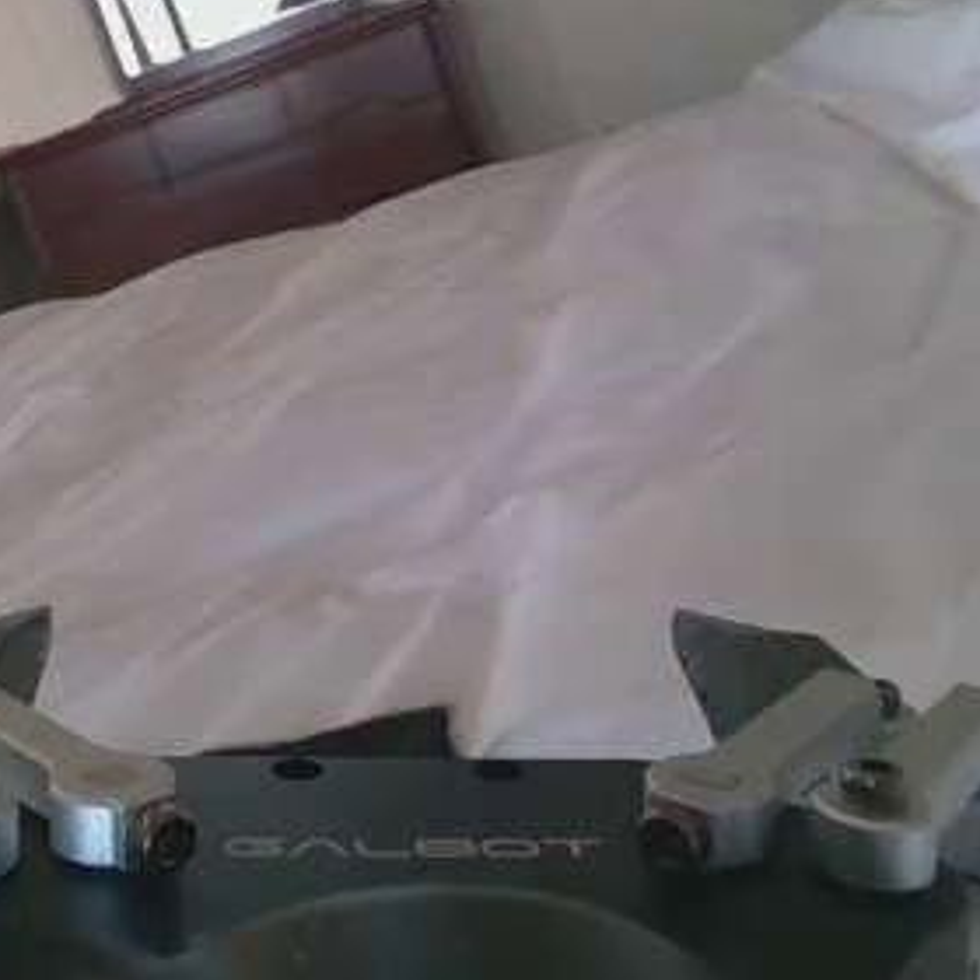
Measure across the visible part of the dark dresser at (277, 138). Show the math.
True size ≈ 112.0 cm
Opposite edges: (25, 223), (460, 78)
Size in pixels = sqrt((460 - 25)^2 + (223 - 78)^2) = 459 px
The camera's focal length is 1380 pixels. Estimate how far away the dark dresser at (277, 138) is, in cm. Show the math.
Depth = focal length * true size / size in pixels = 1380 * 112.0 / 459 = 336.7 cm
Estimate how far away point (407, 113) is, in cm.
314.1
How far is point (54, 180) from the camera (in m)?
3.353
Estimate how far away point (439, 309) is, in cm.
89.6
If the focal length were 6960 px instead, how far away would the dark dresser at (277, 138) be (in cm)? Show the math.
Depth = focal length * true size / size in pixels = 6960 * 112.0 / 459 = 1698.3 cm
